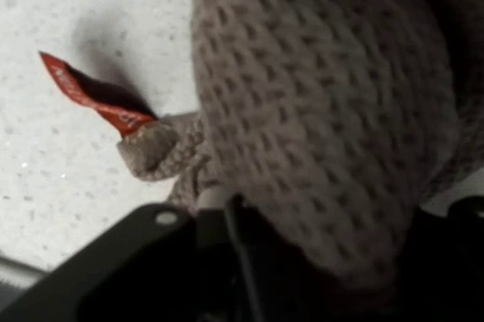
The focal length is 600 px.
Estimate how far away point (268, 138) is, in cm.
11.4
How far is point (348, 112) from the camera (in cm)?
10.8
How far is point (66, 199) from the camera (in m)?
0.205
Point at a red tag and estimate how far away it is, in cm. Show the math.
Location: (96, 94)
Edges: (41, 52), (142, 125)
Apparent span = √((142 − 41)² + (125 − 52)²) = 125 px
Actual span ≈ 3.7 cm
Depth = focal length × actual span ÷ apparent span = 600 × 3.7 ÷ 125 = 17.8 cm
